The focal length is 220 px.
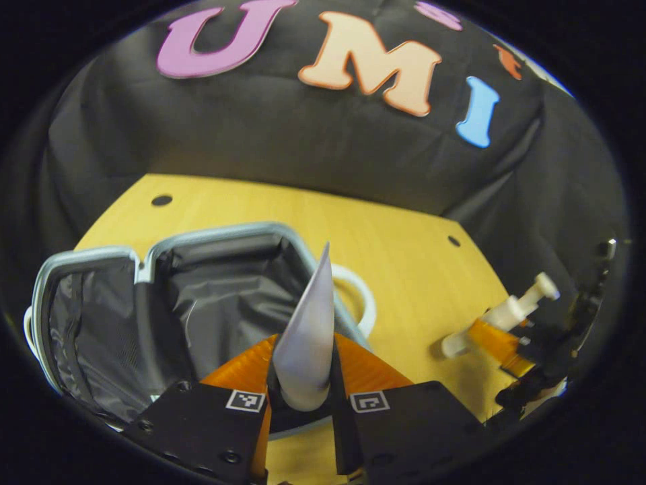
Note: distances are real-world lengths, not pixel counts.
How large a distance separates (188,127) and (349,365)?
588 millimetres

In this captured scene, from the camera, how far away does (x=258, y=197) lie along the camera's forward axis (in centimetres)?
49.6

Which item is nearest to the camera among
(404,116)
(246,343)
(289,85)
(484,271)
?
(246,343)

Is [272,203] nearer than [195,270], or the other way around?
[195,270]

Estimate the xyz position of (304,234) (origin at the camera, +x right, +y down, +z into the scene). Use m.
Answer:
(-0.037, -0.019, 0.435)

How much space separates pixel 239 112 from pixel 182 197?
0.264 m

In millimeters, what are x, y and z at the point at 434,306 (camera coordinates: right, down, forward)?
(223, 141, 370)

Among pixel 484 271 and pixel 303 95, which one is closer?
pixel 303 95

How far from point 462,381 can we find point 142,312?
494 mm

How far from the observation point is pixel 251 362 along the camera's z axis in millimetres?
94

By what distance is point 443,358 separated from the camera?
277mm

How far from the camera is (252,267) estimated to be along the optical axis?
31.4cm

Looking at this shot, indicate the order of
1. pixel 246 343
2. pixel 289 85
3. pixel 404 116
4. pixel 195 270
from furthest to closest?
pixel 404 116, pixel 289 85, pixel 195 270, pixel 246 343

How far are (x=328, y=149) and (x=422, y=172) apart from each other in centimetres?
28.6

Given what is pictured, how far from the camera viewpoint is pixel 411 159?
52.0cm

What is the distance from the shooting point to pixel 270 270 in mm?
327

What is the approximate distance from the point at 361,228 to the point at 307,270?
0.253 meters

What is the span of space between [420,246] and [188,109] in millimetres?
701

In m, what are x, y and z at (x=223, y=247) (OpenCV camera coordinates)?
(-0.142, 0.008, 0.285)

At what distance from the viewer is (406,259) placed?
46.4cm

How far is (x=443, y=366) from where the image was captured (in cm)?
26.4

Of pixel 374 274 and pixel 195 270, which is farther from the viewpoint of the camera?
pixel 374 274

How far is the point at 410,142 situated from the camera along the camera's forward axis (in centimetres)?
47.7
